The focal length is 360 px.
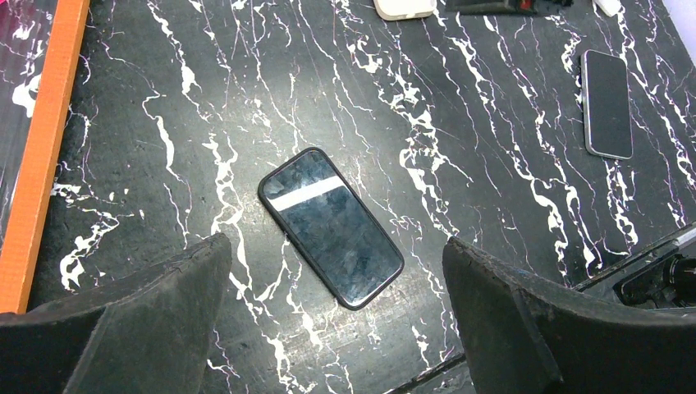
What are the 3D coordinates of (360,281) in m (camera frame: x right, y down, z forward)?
(0.018, 0.076, 0.333)

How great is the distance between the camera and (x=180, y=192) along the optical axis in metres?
0.316

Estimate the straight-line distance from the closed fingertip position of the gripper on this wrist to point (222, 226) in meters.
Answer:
0.200

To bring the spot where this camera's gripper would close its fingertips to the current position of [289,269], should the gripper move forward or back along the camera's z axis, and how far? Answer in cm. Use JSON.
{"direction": "forward", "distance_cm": 17.9}

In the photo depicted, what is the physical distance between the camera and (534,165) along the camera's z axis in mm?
426

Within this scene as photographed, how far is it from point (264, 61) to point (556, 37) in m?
0.395

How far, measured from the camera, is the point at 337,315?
332 millimetres

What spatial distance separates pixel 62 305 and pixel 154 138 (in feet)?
0.911

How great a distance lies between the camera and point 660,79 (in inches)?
20.33

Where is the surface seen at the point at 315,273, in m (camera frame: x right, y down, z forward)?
(-0.024, 0.069, 0.333)

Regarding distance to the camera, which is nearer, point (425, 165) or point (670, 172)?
point (425, 165)

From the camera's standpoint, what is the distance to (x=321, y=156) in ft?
1.132

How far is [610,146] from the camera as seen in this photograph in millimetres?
458

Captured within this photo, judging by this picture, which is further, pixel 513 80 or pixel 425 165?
pixel 513 80

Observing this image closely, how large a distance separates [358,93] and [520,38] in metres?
0.249

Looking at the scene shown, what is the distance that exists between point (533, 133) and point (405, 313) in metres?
0.274

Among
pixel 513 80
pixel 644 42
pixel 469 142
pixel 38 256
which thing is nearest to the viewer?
pixel 38 256

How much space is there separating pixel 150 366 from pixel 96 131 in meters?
0.294

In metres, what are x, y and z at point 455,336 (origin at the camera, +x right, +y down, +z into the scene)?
(0.116, 0.139, 0.359)

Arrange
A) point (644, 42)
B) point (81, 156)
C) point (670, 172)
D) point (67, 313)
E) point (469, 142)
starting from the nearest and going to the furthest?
point (67, 313)
point (81, 156)
point (469, 142)
point (670, 172)
point (644, 42)

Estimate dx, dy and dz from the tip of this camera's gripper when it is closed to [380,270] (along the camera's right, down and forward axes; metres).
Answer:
(0.039, 0.049, 0.190)

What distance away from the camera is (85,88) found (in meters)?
0.311

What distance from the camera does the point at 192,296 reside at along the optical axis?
11.1 centimetres

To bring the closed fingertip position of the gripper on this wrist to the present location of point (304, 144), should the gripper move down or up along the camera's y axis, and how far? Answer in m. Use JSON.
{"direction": "up", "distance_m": 0.074}

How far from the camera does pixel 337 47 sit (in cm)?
38.5

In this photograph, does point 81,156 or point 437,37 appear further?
point 437,37

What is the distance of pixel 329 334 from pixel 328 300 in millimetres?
31
